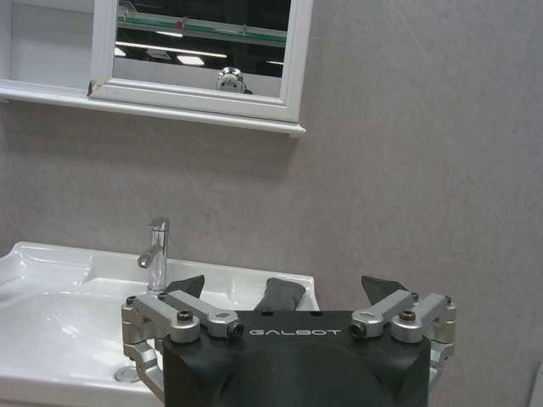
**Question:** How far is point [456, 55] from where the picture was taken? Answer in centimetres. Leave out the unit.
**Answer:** 84.7

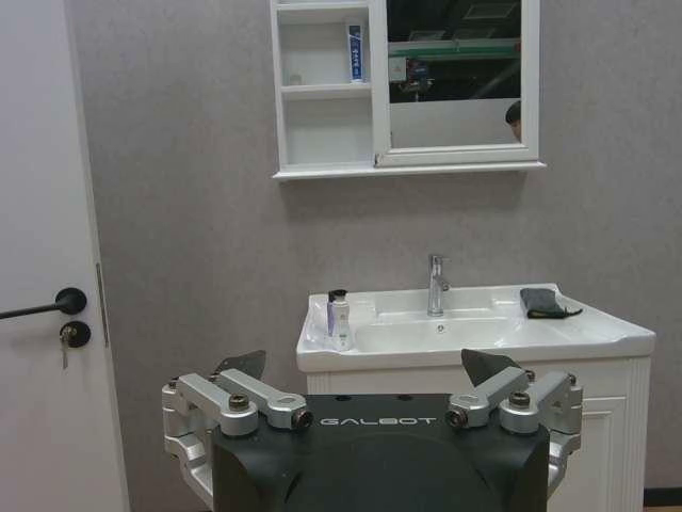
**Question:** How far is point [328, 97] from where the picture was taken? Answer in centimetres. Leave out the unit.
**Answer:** 127.1

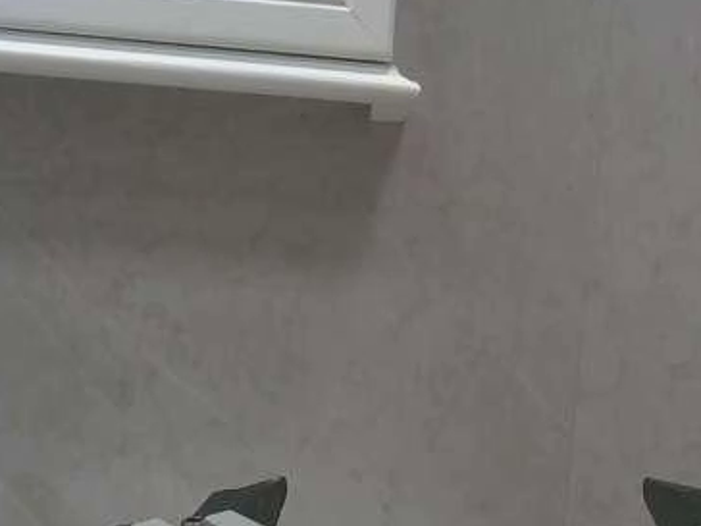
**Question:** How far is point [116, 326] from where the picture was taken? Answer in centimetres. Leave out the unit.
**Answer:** 63.0

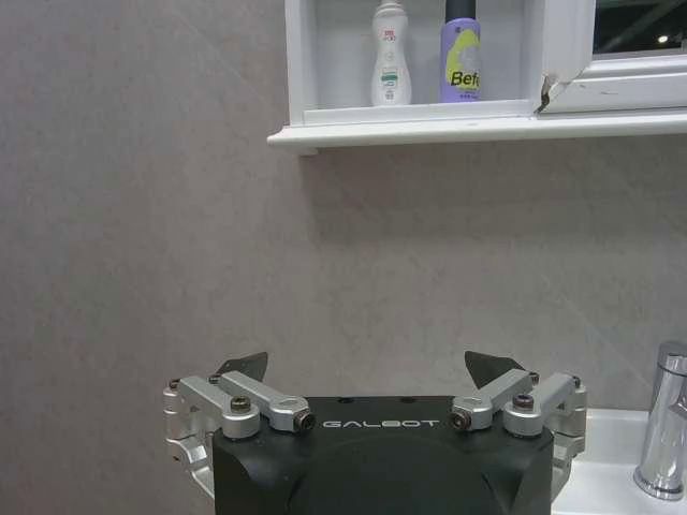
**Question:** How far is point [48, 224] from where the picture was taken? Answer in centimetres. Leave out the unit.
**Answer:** 67.6

